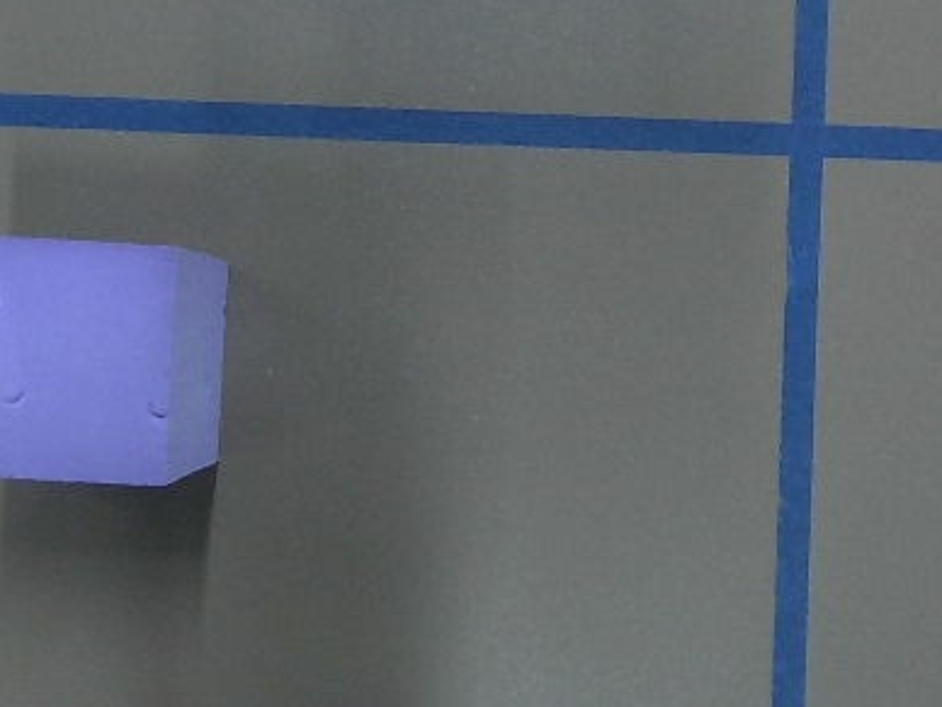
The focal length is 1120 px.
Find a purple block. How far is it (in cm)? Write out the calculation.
Pixel: (74, 351)
Endpoints: (69, 479), (82, 241)
Size in the image = √((82 − 69)² + (479 − 241)²) = 238 px
Physical size ≈ 5.9 cm
Distance from the camera = focal length × physical size / size in the image = 1120 × 5.9 / 238 = 27.8 cm
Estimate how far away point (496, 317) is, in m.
0.339
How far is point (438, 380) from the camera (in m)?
0.339
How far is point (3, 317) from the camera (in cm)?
28.0
